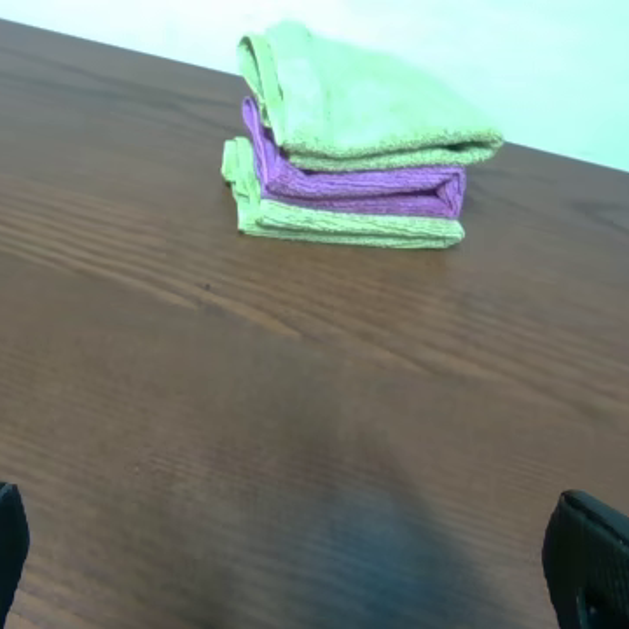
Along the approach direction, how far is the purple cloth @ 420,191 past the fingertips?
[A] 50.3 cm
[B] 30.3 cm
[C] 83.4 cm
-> B
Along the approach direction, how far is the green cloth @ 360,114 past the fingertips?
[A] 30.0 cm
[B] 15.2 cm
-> A
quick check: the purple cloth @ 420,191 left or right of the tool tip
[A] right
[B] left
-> A
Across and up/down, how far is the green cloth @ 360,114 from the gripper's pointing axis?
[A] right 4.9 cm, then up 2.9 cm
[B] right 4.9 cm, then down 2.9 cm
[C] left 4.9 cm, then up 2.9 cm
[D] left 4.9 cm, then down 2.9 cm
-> A
